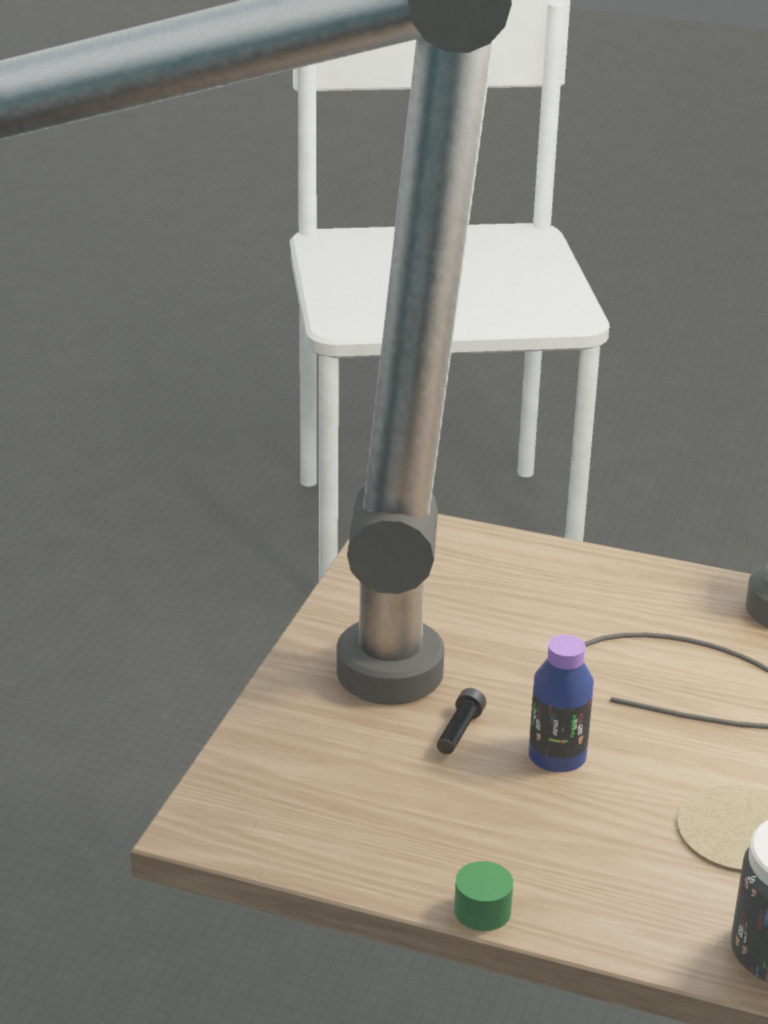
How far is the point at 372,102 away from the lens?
16.001 ft

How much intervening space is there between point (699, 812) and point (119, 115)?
366.1 centimetres

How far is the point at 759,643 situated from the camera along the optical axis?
1667 mm

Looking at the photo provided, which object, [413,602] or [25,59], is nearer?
[25,59]

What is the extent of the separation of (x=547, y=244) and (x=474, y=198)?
1.463 m

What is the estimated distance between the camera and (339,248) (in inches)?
111.23

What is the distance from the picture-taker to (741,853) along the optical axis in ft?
4.639

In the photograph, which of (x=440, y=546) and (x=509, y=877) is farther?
(x=440, y=546)

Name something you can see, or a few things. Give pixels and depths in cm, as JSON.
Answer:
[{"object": "bottle", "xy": [561, 707], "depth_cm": 146.7}]

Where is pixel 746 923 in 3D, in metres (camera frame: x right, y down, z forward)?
(0.259, 0.294, 1.290)

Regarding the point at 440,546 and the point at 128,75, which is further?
the point at 440,546

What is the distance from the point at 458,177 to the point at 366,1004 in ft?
3.626

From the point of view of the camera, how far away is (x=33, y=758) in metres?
2.458

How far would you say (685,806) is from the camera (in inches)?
57.53

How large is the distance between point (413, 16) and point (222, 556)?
171.1 cm

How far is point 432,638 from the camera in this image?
160.4 centimetres

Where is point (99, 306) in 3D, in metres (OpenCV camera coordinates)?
(-0.587, -0.424, 3.720)

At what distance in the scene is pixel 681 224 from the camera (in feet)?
13.658
